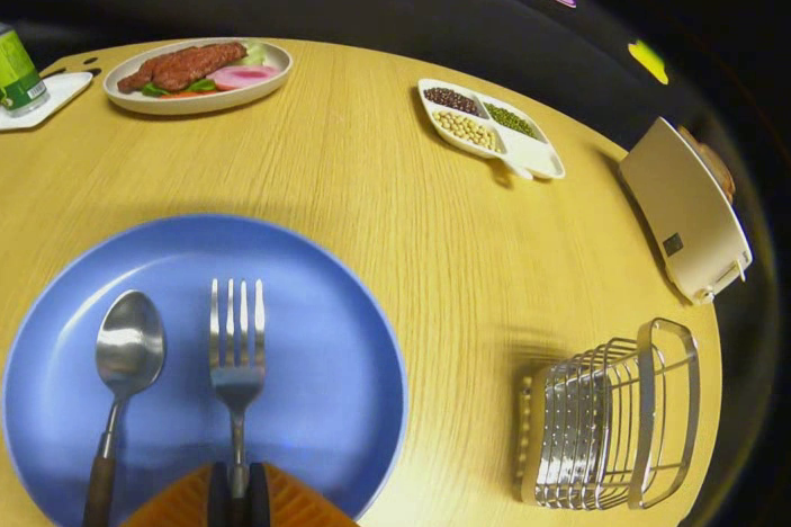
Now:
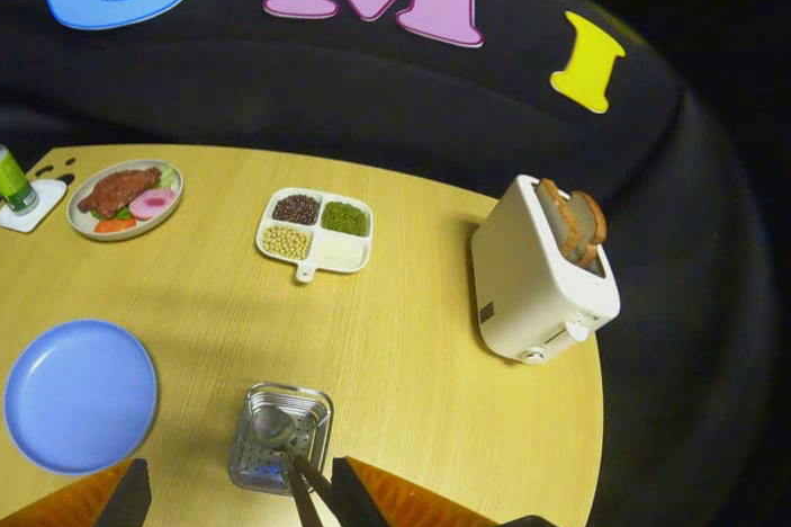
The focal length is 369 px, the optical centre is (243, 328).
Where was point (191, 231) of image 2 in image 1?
[320, 107]
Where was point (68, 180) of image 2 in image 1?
[94, 71]
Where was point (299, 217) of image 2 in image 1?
[465, 109]
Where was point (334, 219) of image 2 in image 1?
[501, 119]
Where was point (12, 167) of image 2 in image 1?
[17, 48]
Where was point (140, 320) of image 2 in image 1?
[285, 221]
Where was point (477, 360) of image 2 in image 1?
[668, 296]
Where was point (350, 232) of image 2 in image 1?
[528, 136]
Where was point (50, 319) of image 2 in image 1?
[86, 233]
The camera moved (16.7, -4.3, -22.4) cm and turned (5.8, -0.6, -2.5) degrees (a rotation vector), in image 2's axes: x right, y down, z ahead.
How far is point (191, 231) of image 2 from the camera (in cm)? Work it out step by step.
In image 1: (320, 107)
Lens distortion: too large to triangulate
Depth ~ 54.1 cm
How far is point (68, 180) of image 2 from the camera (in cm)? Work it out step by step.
In image 1: (94, 71)
Lens distortion: too large to triangulate
Depth ~ 64.8 cm
